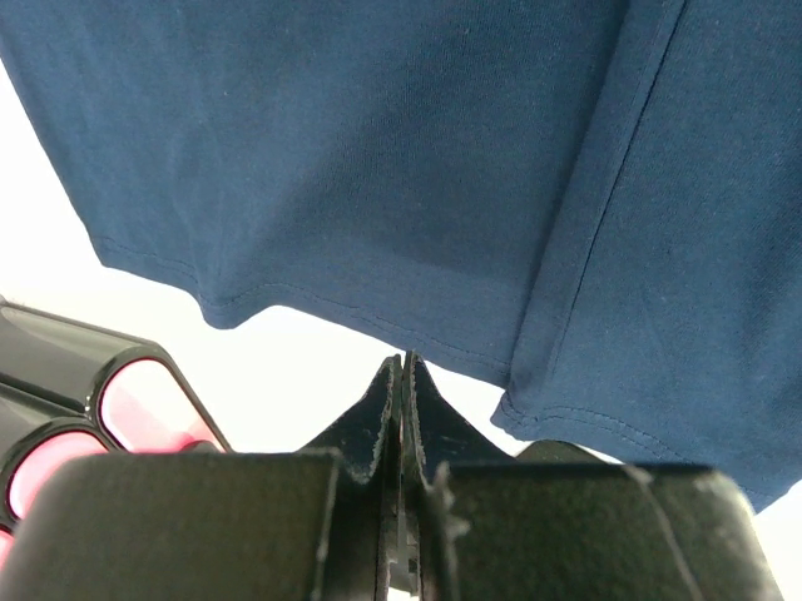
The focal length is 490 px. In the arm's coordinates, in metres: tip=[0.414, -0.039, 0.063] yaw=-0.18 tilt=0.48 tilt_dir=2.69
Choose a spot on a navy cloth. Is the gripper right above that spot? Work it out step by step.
Navy cloth: at (539, 194)
Where the gripper would land: (452, 288)
Error right in the picture ≈ 0.024 m
Error up in the picture ≈ 0.044 m
Picture right, in the arm's axes = (cos(yaw), sin(yaw)) = (cos(-0.18), sin(-0.18)) = (0.984, -0.179)
Picture up, in the arm's axes = (-sin(yaw), cos(yaw)) = (0.179, 0.984)
Move = error right * picture right + error up * picture up = 0.024 * (0.984, -0.179) + 0.044 * (0.179, 0.984) = (0.031, 0.039) m
Goal = tip + move = (0.414, -0.039) + (0.031, 0.039) = (0.445, 0.000) m
Distance to move = sqrt(0.031^2 + 0.039^2) = 0.050 m
Lined up (within 0.02 m)? 0.050 >= 0.02, so no
